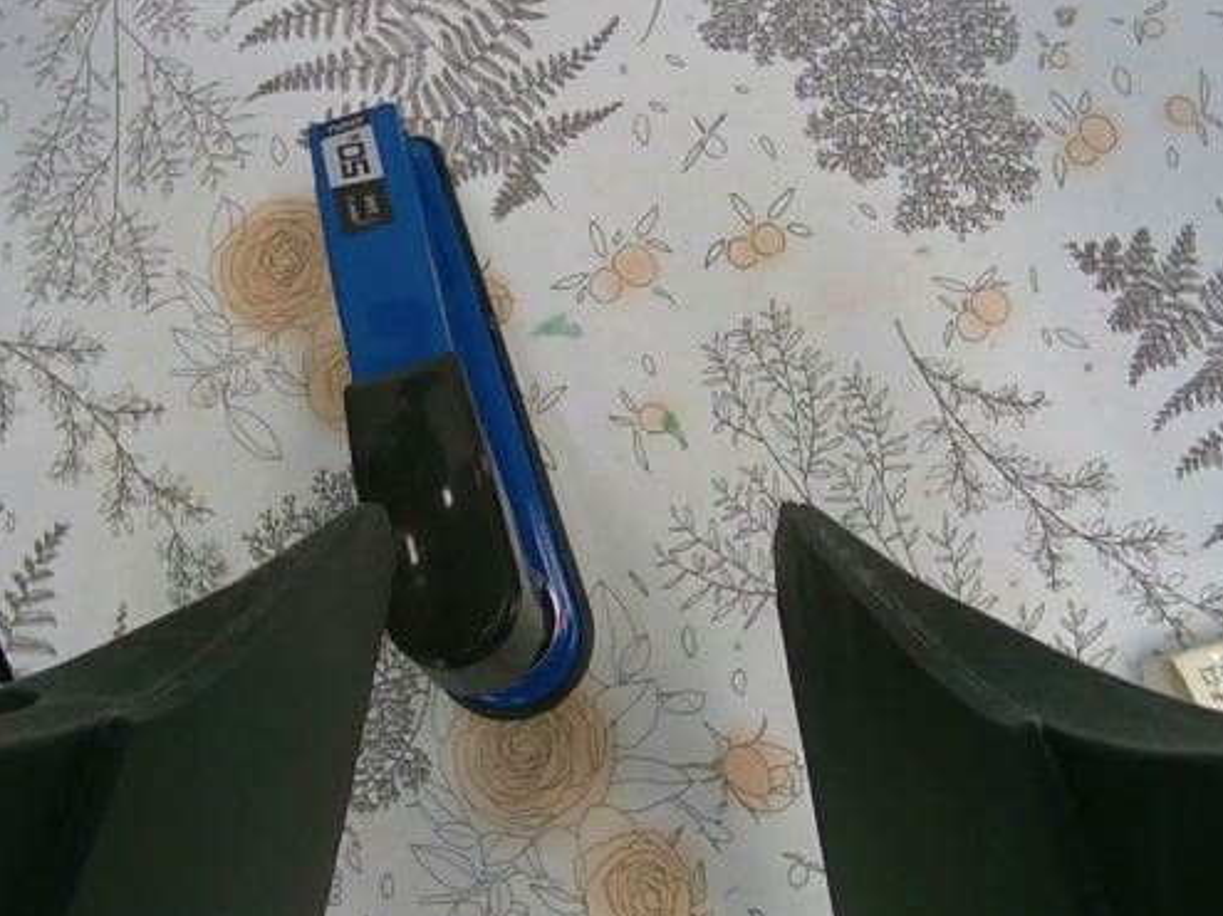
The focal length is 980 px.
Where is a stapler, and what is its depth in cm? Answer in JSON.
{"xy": [493, 620], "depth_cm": 17.9}
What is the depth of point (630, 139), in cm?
27.4
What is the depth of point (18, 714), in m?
0.070
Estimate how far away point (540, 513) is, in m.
0.235
